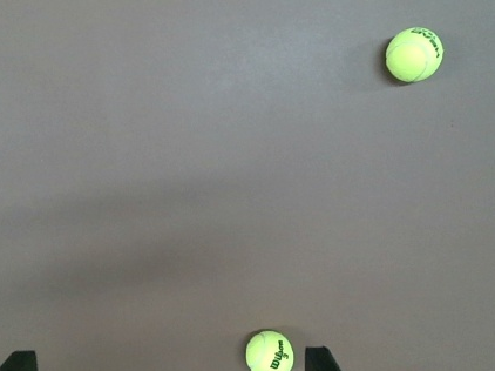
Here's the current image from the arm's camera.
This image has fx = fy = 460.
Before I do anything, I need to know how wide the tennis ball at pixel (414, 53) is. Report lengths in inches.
2.6 inches
